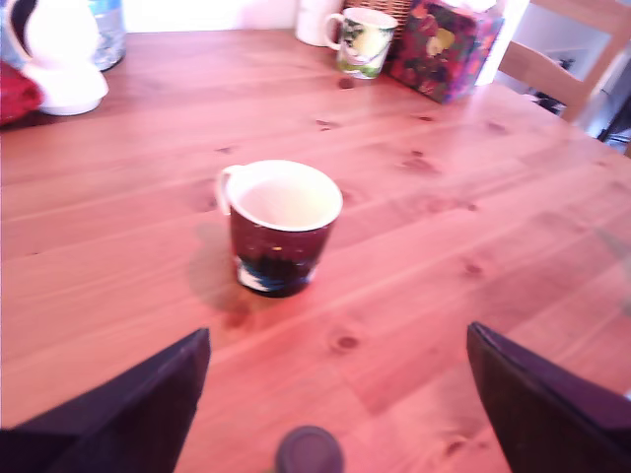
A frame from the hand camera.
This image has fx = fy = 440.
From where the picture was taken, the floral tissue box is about 664 mm away.
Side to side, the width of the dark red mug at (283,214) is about 77 mm.
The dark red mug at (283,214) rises 79 mm from the table.
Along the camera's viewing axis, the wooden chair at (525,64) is 935 mm out.
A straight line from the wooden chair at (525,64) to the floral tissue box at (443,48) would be 376 mm long.
